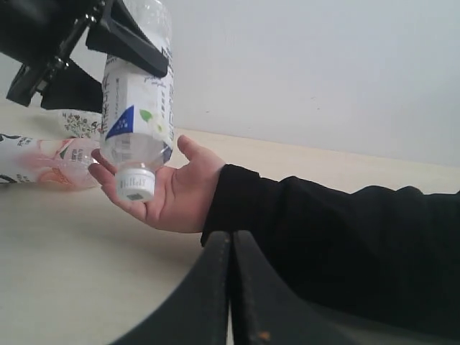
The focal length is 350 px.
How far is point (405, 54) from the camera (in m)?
0.596
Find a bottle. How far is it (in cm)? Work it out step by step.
Location: (138, 131)
Edges: (104, 99), (172, 101)
Size in pixels = √((172 − 104)² + (101 − 99)²) = 68 px
True size ≈ 4.8 cm
Distance from the camera = focal length × true size / size in pixels = 350 × 4.8 / 68 = 24.7 cm
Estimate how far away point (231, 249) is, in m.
0.102
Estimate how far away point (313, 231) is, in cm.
28.5
